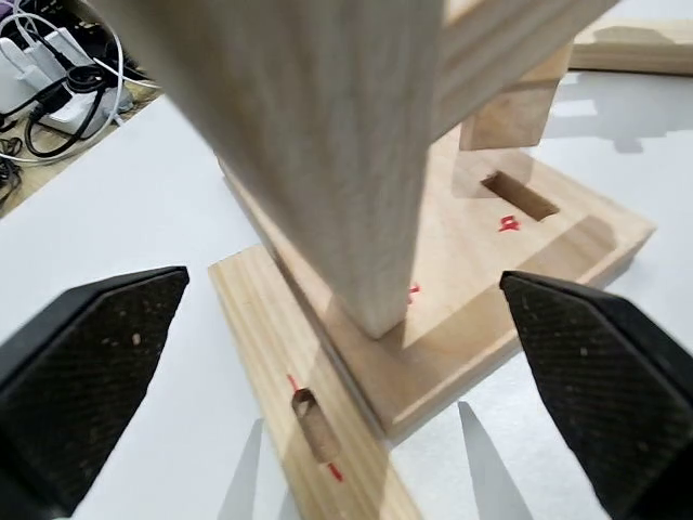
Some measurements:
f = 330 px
[request] What's the distance between the surface at <80, 138> and the surface at <513, 159>? Report lengths in cm.
[reply] Going straight from the surface at <80, 138> to the surface at <513, 159> covers 49.0 cm.
[request] What distance is the surface at <494, 368> from the camera at? Report lengths in cm.
[reply] The camera depth at the surface at <494, 368> is 14.6 cm.
[request] Estimate the distance from the camera to the surface at <298, 445>. Report lengths in cm.
[reply] The z-distance from the camera to the surface at <298, 445> is 13.6 cm.
[request] From this vantage point, how far off is the surface at <80, 138>? Report lengths in cm.
[reply] The surface at <80, 138> appears at a camera distance of 40.7 cm.
